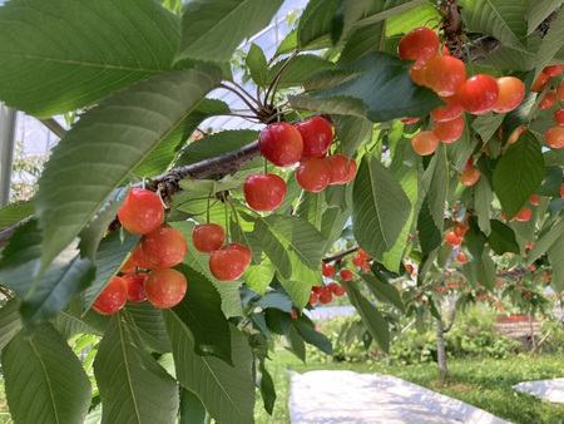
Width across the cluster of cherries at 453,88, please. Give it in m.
0.062
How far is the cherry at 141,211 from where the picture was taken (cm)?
42.9
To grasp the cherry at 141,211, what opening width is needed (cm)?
2.3
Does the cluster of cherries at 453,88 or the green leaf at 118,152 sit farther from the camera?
cluster of cherries
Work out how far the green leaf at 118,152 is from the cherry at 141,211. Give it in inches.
3.4
